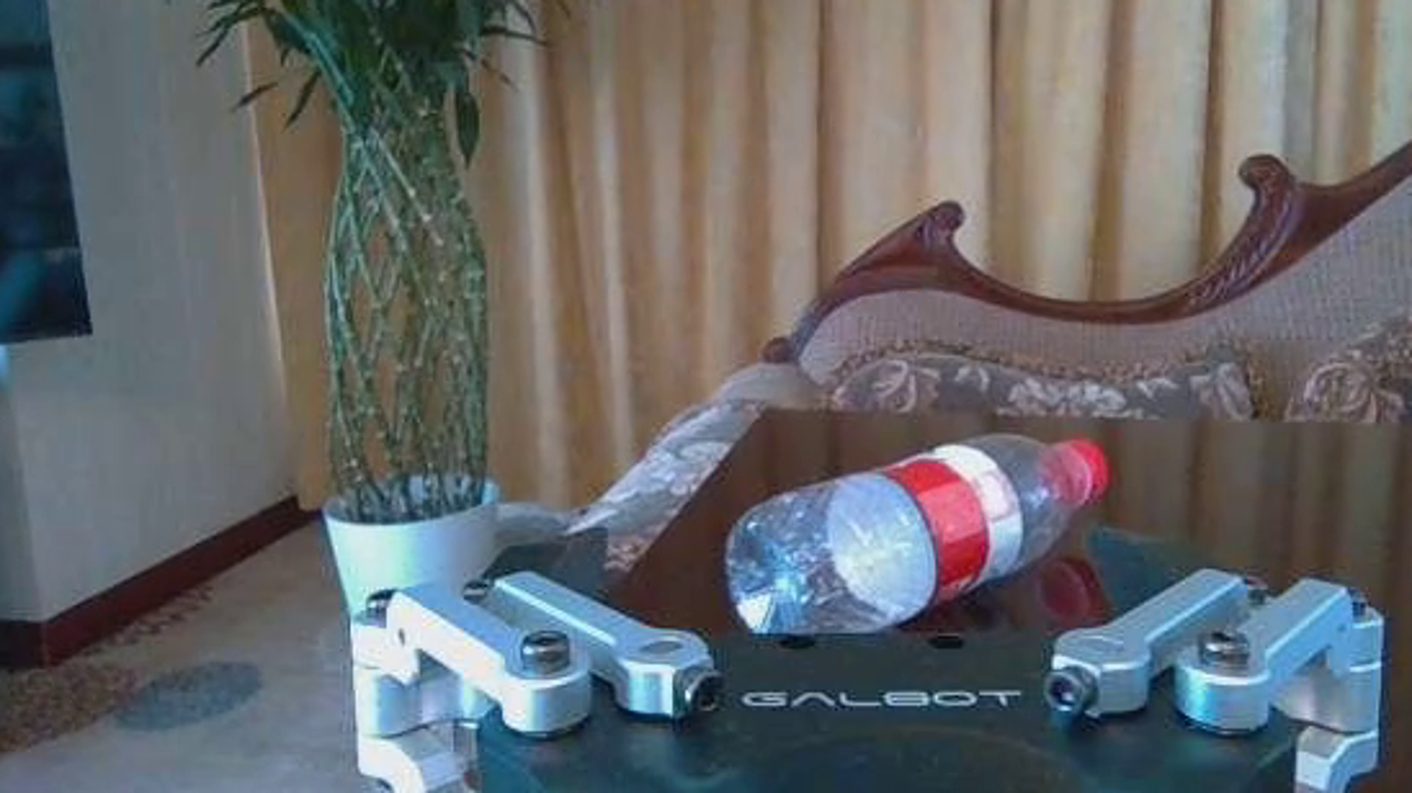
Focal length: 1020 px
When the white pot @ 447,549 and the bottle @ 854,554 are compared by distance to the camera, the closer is the bottle.
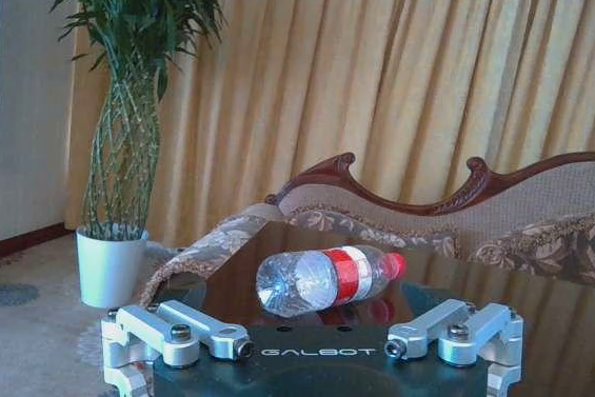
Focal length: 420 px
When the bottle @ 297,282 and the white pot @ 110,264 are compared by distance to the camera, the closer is the bottle.
